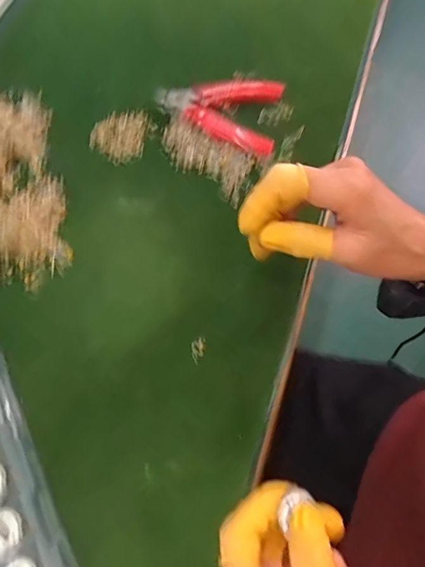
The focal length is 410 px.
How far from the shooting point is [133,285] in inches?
13.06

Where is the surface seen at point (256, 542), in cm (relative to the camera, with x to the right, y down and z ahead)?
(2.4, 13.9, 21.9)

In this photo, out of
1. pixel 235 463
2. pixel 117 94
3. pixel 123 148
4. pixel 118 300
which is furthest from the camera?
pixel 117 94

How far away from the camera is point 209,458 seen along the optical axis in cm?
29.7

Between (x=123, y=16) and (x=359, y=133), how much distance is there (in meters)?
1.18

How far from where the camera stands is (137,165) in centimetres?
38.2

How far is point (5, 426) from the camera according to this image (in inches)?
11.29

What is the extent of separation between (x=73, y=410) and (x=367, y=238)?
233 mm

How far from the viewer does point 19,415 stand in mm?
290

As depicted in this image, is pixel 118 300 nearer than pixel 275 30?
Yes

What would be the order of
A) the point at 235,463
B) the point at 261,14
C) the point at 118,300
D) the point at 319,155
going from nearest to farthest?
1. the point at 235,463
2. the point at 118,300
3. the point at 261,14
4. the point at 319,155

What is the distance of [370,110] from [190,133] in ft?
4.58

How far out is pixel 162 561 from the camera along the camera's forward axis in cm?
26.8

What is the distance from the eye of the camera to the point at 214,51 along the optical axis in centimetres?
58.3

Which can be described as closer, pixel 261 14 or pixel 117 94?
pixel 261 14

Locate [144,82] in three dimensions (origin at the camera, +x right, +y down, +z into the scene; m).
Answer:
(-0.106, -0.316, 0.643)

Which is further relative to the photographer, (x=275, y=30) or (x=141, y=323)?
(x=275, y=30)

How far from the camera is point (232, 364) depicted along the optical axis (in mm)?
320

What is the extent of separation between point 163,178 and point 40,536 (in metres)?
0.29

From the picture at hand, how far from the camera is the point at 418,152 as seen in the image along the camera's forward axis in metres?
1.40

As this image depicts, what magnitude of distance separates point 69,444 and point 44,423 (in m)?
0.02

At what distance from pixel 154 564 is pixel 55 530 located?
0.223 ft

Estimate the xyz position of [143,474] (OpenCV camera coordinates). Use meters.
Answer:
(-0.048, 0.134, 0.287)
